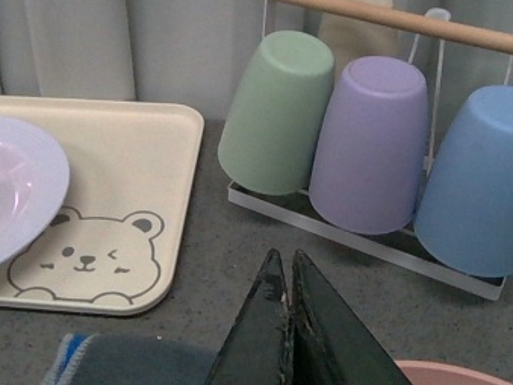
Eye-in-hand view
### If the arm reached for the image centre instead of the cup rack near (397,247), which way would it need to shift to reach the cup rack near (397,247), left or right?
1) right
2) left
1)

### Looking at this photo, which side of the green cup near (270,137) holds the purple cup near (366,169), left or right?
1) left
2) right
2)

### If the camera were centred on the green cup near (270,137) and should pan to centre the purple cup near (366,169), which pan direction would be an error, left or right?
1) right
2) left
2)

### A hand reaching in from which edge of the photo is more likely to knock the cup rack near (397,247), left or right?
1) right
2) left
1)

